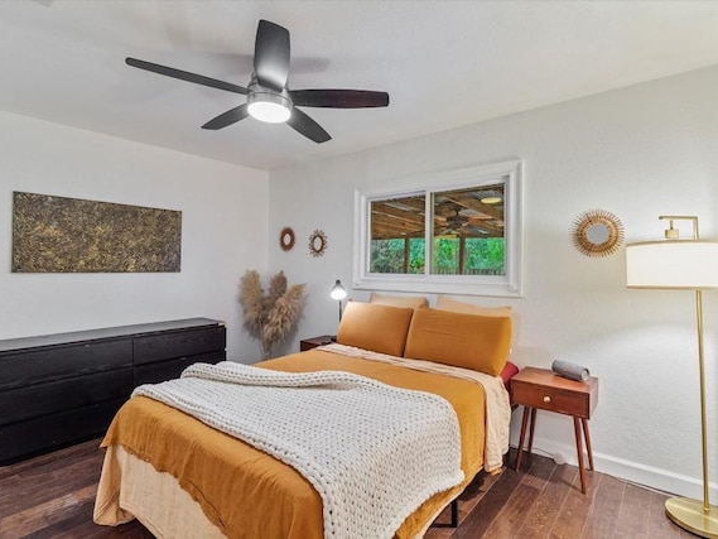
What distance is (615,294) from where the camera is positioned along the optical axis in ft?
7.86

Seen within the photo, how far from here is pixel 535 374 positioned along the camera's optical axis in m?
2.50

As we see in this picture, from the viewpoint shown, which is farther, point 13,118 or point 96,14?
point 13,118

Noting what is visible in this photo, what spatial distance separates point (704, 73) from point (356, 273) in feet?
9.60

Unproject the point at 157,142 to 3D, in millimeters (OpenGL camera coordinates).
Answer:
(-1895, 1201, -3705)

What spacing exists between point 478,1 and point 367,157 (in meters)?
2.20

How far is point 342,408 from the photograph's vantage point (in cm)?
177

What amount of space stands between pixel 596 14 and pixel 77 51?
8.69 feet

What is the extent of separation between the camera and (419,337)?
2.78m

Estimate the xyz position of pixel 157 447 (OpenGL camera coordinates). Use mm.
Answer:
(-886, -785, -1731)

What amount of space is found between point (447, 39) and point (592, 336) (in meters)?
2.03

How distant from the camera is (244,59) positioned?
2183mm

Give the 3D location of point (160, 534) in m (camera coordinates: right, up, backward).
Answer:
(-0.86, -1.16, -1.71)

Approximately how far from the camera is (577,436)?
7.27 feet

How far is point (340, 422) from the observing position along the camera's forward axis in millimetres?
1618

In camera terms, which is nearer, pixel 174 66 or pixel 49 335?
pixel 174 66

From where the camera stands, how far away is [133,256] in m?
3.71

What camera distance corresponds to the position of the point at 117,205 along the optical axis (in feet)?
11.8

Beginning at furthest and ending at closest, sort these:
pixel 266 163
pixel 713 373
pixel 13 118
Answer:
pixel 266 163, pixel 13 118, pixel 713 373

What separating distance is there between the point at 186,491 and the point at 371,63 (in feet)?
7.51

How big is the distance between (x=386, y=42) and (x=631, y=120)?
1.65m

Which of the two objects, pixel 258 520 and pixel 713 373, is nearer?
pixel 258 520

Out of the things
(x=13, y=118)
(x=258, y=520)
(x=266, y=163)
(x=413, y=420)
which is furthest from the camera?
(x=266, y=163)
